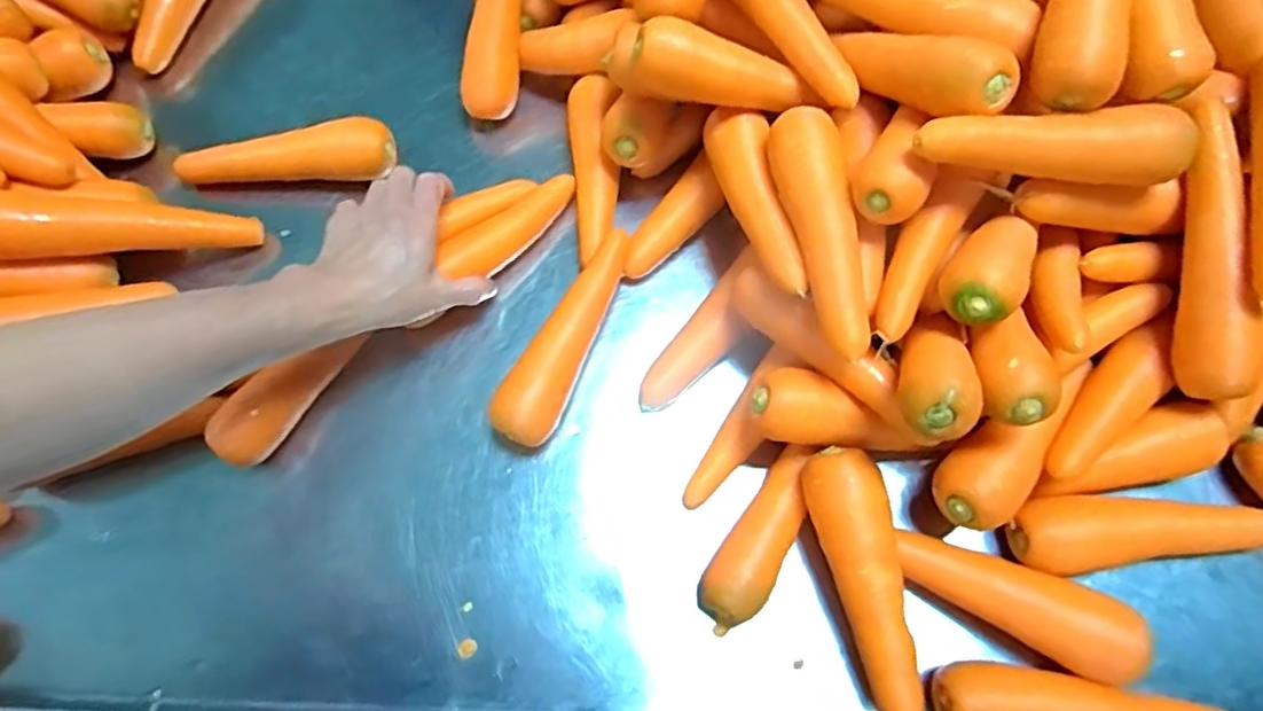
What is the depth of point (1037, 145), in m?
0.41
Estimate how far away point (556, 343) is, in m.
0.51
